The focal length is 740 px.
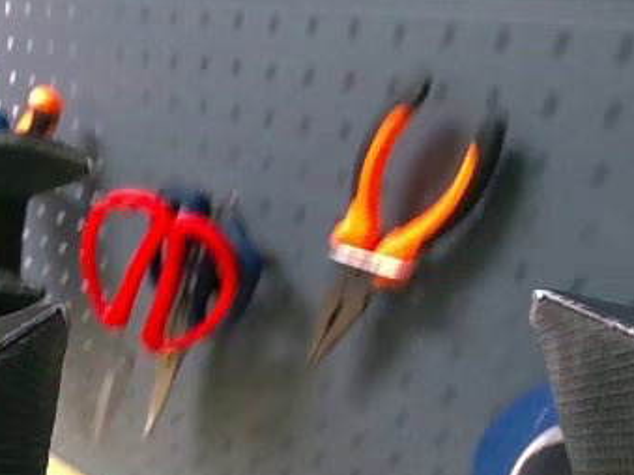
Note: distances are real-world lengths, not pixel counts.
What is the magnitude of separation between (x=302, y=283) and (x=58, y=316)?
0.32m

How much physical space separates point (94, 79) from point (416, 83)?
237 millimetres

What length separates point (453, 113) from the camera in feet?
1.13

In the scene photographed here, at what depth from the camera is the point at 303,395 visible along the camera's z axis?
0.45 metres

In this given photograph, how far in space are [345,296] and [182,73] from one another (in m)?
0.17

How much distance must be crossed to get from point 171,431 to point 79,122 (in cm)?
23.7

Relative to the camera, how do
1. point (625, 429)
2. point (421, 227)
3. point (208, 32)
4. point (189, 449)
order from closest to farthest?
point (625, 429) → point (421, 227) → point (208, 32) → point (189, 449)

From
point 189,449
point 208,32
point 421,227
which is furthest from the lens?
point 189,449

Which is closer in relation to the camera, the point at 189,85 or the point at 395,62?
the point at 395,62

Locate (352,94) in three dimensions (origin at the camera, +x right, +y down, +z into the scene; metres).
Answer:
(0.017, -0.071, 0.374)

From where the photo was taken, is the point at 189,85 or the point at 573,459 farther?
the point at 189,85

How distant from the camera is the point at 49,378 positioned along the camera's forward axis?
0.301 ft

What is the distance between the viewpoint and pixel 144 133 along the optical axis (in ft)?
1.53

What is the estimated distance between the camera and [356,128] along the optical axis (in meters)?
0.38

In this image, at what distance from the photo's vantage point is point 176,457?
0.54 metres

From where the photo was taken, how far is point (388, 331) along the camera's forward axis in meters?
0.39

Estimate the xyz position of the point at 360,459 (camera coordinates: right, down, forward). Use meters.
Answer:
(0.025, 0.133, 0.439)

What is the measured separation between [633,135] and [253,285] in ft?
0.66

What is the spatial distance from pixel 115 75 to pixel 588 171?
29.7 cm

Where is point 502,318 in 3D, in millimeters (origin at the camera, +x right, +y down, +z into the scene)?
(85, 38, 351)

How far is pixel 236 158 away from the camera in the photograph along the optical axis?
42.7 centimetres

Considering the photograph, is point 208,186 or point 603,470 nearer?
point 603,470

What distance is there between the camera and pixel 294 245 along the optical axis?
41.6cm
